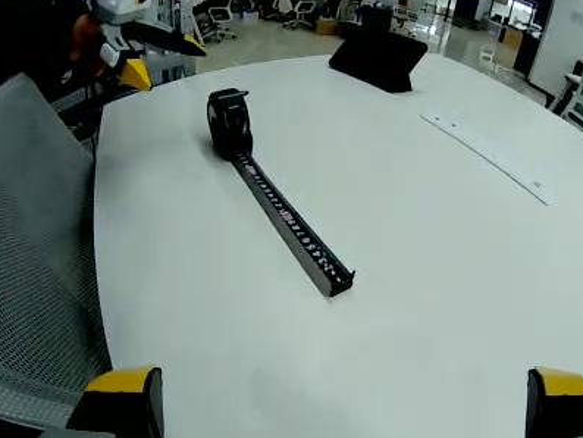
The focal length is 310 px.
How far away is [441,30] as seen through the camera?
15.006 feet

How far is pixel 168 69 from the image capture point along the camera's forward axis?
42.28 inches

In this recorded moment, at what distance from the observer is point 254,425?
0.189m

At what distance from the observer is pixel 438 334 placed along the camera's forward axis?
0.772ft

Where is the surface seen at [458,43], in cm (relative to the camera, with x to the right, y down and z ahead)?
(287.8, -321.7, 436.6)

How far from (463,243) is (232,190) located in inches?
10.93

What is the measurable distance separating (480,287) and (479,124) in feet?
1.412

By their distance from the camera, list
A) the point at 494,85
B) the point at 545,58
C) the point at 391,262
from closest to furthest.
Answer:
the point at 391,262, the point at 494,85, the point at 545,58

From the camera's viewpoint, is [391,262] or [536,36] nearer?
[391,262]

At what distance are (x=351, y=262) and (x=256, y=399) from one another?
0.511ft

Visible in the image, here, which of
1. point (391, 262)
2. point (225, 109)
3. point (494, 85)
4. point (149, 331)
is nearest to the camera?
point (149, 331)

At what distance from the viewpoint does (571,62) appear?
287.2cm

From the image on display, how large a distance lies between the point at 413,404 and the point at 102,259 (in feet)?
1.098

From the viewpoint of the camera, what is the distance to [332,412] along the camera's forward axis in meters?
0.195

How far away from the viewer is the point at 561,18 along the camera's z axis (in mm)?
2684

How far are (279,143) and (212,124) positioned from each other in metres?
0.104

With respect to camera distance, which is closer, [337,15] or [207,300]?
[207,300]

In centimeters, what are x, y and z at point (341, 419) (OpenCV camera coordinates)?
(3.2, 14.6, 19.1)

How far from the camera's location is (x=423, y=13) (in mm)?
4639

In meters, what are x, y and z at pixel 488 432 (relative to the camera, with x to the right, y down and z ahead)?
(0.148, 0.171, 0.166)

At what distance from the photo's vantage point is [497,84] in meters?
0.793

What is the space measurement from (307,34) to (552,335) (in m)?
4.997

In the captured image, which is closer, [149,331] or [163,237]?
[149,331]
